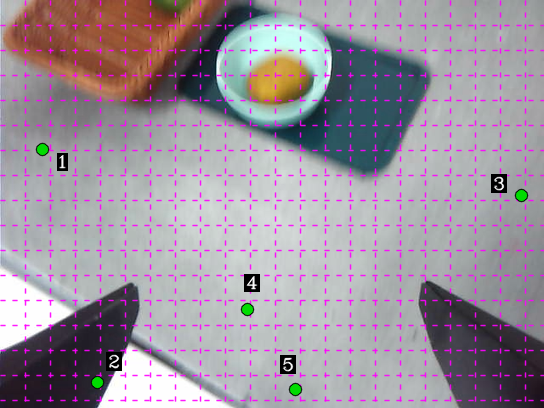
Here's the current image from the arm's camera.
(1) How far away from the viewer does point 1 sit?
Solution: 44.9 cm.
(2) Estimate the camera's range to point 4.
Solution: 37.1 cm.
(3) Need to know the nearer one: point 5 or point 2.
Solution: Point 2.
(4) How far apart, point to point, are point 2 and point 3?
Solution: 41.8 cm.
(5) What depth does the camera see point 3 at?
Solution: 39.3 cm.
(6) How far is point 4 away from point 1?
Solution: 30.6 cm.
